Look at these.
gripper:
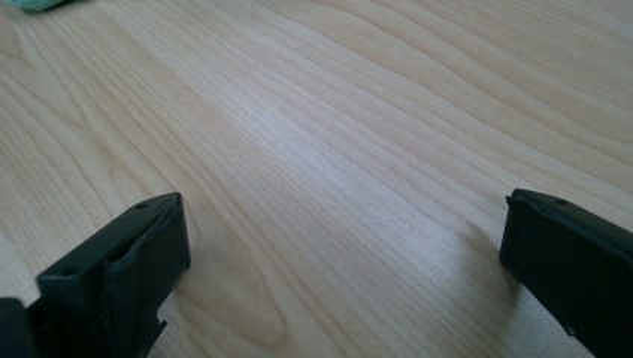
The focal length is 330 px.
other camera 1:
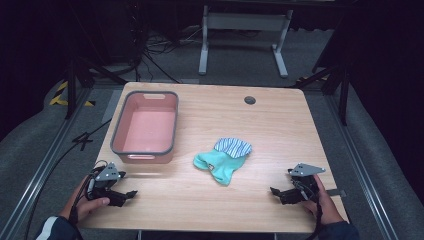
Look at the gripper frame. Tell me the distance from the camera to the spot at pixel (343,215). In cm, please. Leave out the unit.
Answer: 10.5
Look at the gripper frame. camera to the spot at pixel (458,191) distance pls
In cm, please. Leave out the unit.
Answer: 10.9
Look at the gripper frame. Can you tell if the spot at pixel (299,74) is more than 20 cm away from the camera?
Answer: No.
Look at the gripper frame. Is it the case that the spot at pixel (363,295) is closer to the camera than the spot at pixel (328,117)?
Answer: Yes.
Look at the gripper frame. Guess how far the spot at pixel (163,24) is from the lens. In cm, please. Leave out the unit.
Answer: 14.3
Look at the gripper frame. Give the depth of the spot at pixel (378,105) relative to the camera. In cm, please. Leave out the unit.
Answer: 12.4
